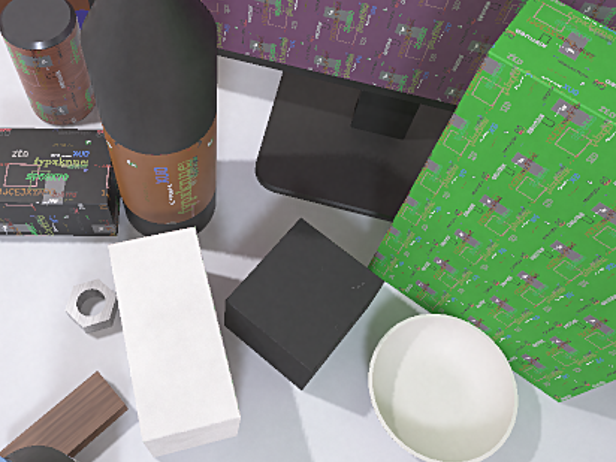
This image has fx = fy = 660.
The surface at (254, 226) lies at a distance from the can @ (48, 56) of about 24 centimeters.
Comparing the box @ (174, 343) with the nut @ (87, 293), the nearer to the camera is the box.
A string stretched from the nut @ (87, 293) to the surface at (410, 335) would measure 28 centimeters.
